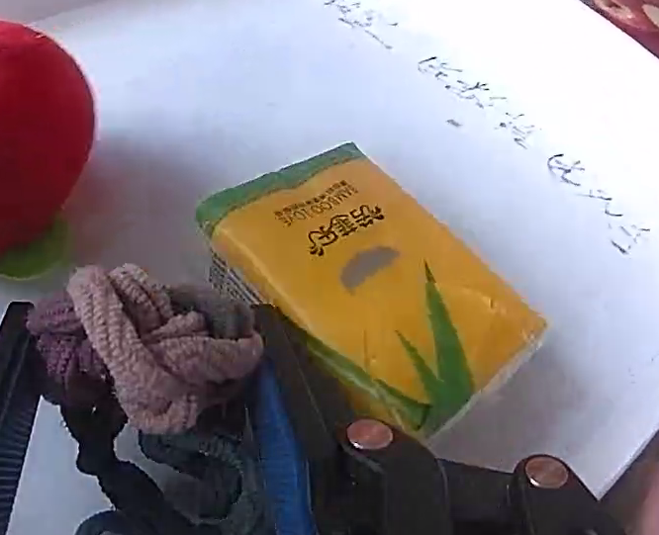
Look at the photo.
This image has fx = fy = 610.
Q: What is the depth value of point <8, 459>?
A: ~8.0 cm.
Q: Which is at a greater distance from the camera, point <579, 173> or point <409, 38>?
A: Point <409, 38>.
Q: Work out whether point <540, 233> or point <498, 305> is the more distant one.
A: Point <540, 233>.
Q: What's the camera depth reading for point <114, 11>?
A: ~22.8 cm.
Q: Tell me the distance from the camera to point <327, 132>.
A: ~20.1 cm.
